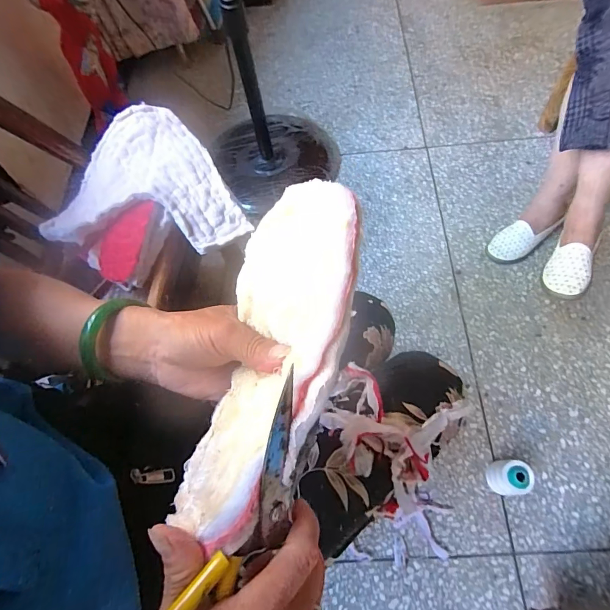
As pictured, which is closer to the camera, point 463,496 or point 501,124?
point 463,496

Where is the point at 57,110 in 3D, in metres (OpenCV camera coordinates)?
(-0.638, -0.504, 1.020)

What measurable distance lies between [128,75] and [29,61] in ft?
1.599

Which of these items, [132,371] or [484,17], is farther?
[484,17]

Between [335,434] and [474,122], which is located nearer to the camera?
[335,434]

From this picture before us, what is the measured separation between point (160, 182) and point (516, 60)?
4.318 feet

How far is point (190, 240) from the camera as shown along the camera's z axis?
2.183 ft

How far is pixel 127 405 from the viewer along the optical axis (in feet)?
1.255

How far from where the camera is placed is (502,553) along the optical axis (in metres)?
0.699

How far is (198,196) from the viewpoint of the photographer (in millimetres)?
670

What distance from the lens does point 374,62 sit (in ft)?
4.363

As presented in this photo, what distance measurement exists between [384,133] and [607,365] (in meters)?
0.865

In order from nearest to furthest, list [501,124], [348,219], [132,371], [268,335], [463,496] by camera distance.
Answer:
[348,219] < [268,335] < [132,371] < [463,496] < [501,124]

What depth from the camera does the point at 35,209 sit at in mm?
694

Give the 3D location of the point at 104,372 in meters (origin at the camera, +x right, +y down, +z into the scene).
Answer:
(-0.155, 0.051, 0.309)

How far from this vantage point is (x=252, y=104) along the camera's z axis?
49.15 inches

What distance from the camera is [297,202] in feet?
0.879

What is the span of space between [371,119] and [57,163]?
886mm

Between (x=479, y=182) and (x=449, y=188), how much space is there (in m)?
0.084

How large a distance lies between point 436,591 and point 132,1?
5.652ft

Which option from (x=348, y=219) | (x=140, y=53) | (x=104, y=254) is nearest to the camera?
(x=348, y=219)

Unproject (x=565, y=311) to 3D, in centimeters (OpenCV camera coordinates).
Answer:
(61.2, 1.3, 87.8)

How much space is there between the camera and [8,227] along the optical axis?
66.4cm
